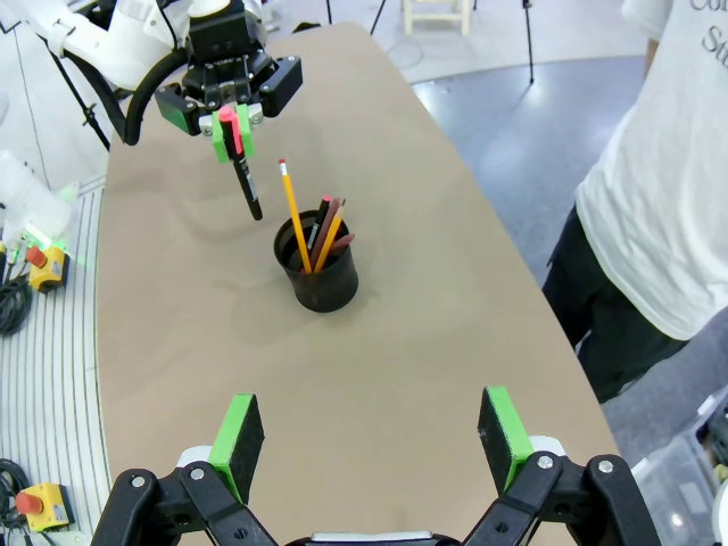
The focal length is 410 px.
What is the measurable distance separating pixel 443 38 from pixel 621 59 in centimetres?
137.4

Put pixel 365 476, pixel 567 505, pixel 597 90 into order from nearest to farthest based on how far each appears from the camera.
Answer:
pixel 567 505 < pixel 365 476 < pixel 597 90

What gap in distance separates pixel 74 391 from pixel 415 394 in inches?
24.53

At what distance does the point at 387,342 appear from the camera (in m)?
0.478

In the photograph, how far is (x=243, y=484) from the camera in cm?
11.2

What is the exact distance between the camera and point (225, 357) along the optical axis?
48.5cm

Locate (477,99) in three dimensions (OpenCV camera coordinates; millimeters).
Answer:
(631, -1024, 2092)

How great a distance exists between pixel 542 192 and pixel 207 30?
175.2cm

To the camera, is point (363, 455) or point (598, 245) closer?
point (363, 455)

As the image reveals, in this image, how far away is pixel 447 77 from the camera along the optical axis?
219.9 centimetres

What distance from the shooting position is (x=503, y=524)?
0.072 meters

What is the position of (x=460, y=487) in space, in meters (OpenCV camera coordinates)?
(0.102, 0.217, 0.394)

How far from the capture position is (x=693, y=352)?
132.2 cm

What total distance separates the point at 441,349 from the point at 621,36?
353.0cm

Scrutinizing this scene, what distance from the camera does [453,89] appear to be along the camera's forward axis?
2.145 m

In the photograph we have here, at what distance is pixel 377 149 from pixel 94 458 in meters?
0.704

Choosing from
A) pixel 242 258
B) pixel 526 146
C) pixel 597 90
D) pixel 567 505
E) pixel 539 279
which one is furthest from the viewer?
pixel 597 90

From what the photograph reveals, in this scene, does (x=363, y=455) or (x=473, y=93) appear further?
(x=473, y=93)

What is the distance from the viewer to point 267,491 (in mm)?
407

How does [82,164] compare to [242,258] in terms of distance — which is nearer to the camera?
[242,258]

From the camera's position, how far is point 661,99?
39.7 centimetres

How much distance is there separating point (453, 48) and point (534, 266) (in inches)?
65.38

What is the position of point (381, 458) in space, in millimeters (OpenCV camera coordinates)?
(19, 189, 417)
